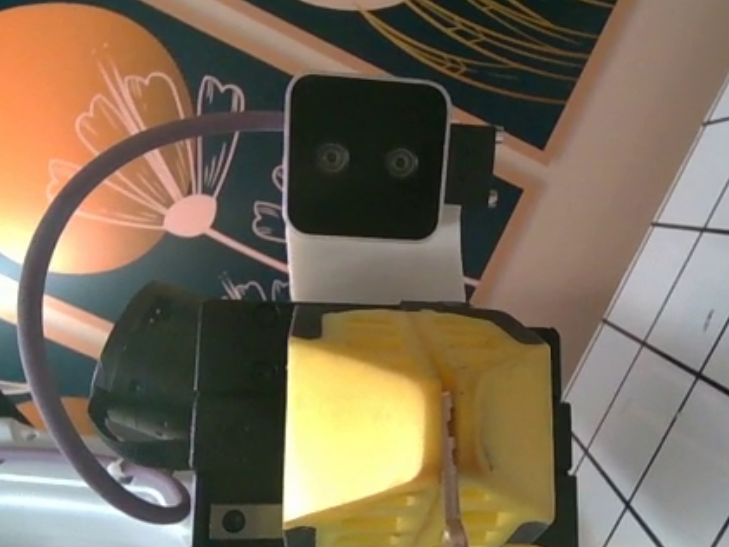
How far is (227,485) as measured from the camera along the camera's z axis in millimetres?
176

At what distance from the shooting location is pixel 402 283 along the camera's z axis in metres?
0.191

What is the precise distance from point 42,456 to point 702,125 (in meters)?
0.586

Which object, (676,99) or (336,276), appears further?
(676,99)

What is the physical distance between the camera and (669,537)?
0.379m

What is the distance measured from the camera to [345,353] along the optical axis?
0.386 feet

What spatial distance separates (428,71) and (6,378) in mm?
545

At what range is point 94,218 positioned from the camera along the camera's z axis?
72.2 centimetres

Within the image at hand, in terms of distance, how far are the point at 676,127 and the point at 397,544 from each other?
654mm

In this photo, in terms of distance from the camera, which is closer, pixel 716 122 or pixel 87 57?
pixel 716 122

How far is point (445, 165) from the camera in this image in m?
0.183

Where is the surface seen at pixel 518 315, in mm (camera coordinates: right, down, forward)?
(161, 44, 704)

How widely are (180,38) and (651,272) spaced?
49.5 cm

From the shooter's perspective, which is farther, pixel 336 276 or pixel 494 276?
pixel 494 276

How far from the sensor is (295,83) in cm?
17.7

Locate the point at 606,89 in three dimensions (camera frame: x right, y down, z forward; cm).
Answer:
(24.1, -18.2, 67.5)

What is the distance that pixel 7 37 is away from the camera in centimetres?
70.7

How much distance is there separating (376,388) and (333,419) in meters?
0.010

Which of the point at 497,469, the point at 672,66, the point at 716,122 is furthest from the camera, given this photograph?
the point at 672,66

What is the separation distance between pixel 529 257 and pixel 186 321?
0.505 meters

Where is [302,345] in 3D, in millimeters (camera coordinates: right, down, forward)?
(-11, 13, 124)

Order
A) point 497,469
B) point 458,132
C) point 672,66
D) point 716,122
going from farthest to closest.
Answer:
1. point 672,66
2. point 716,122
3. point 458,132
4. point 497,469

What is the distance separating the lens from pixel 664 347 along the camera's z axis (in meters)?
0.492
